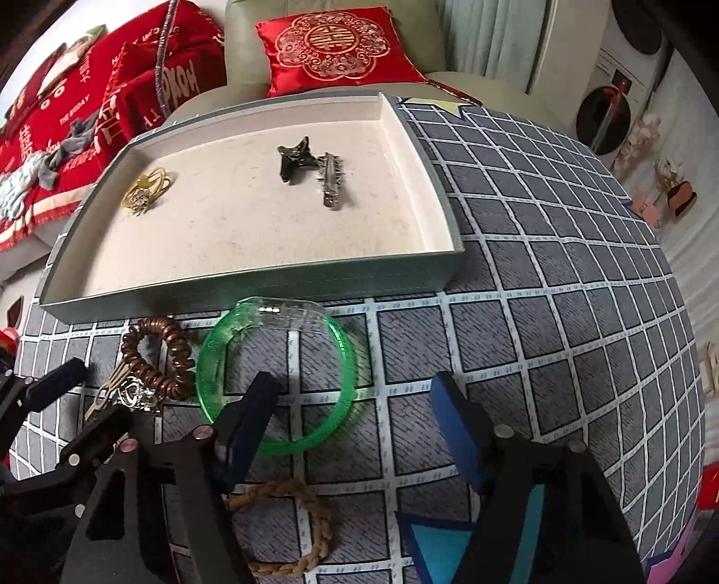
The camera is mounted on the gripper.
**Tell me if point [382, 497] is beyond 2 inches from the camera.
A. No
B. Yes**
B.

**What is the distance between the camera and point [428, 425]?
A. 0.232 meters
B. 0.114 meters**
B.

